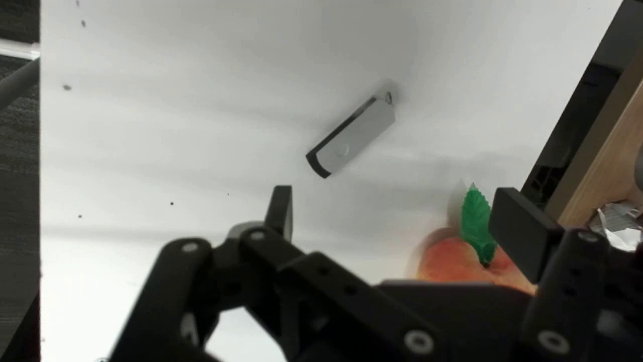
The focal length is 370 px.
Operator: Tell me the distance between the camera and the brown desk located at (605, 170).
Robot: 15.6 in.
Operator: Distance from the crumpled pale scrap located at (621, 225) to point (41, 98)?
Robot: 20.6 in.
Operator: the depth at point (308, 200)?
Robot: 8.8 in.
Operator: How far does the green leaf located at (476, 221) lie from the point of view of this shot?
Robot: 9.2 in.
